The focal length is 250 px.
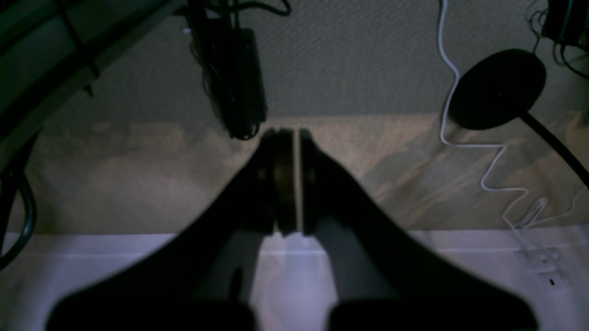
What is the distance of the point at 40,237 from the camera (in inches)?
38.25

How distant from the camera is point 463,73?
606mm

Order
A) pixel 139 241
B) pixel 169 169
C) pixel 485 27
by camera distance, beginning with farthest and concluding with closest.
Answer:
pixel 139 241 → pixel 169 169 → pixel 485 27

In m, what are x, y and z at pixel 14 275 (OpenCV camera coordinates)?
(-1.016, 0.397, 0.892)

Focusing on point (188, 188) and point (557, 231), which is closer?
point (188, 188)

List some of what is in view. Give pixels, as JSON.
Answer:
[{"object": "white cord", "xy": [466, 146]}]

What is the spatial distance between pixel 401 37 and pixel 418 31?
0.04m

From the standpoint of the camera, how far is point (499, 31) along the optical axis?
54.4cm

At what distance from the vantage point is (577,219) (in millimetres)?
1076

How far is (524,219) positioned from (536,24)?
87.3 cm

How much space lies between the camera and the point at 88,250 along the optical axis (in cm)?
96.5

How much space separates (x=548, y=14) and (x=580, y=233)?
3.627 ft

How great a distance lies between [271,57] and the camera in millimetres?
559

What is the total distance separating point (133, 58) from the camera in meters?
0.54

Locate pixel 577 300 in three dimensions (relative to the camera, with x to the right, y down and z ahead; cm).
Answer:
(109.4, 52.3, 94.7)

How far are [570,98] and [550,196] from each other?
485 millimetres

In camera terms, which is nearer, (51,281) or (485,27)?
(485,27)

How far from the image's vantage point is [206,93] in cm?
59.7
